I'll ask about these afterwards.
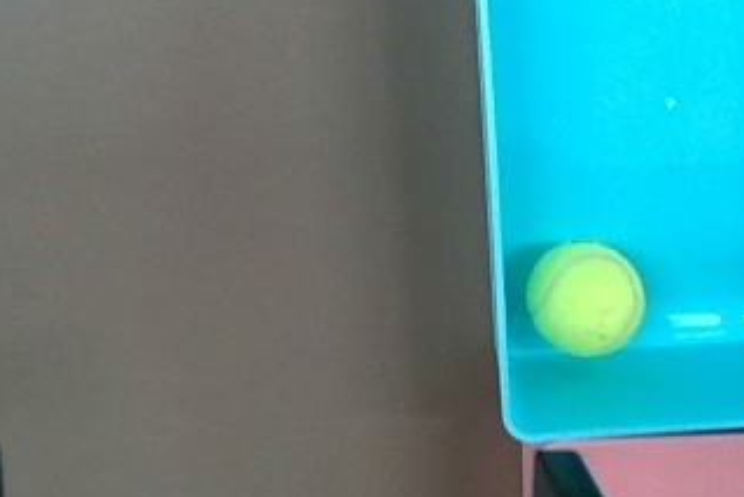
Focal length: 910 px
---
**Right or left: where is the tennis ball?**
Right

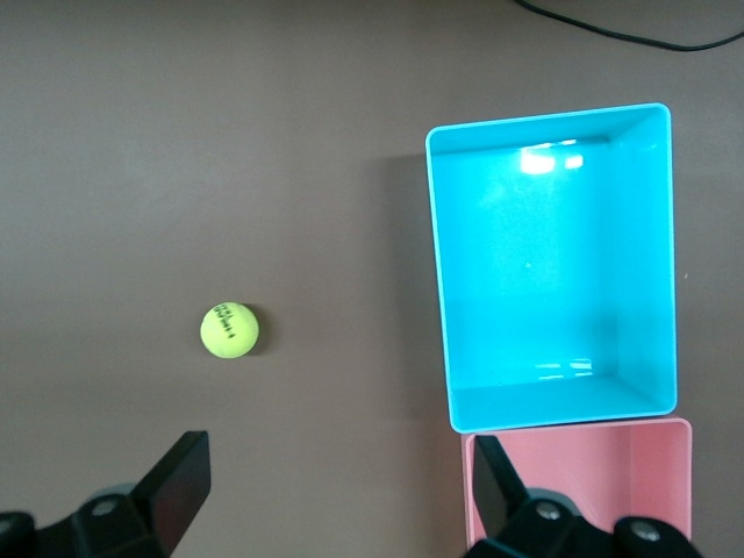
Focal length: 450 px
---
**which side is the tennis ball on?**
Left

